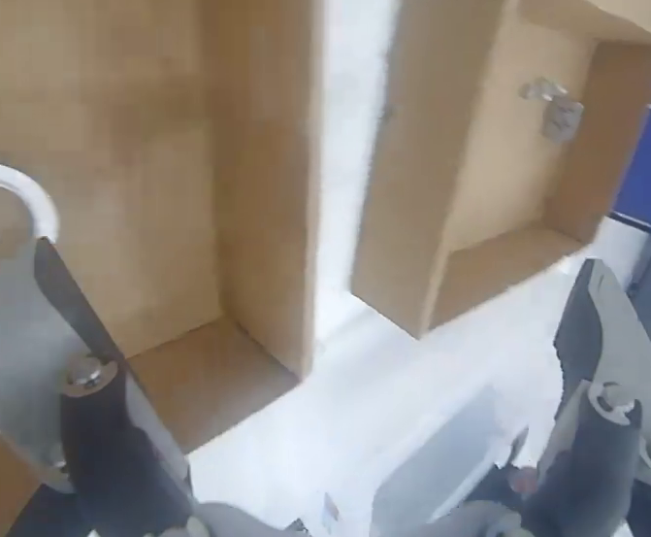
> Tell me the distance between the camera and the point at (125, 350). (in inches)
9.3 inches
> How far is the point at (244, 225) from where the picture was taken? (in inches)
8.8 inches
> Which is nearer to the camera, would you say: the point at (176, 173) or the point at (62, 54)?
the point at (62, 54)
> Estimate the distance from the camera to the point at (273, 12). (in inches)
6.2 inches
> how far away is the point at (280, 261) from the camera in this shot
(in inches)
8.3 inches
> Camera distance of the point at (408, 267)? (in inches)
11.5 inches
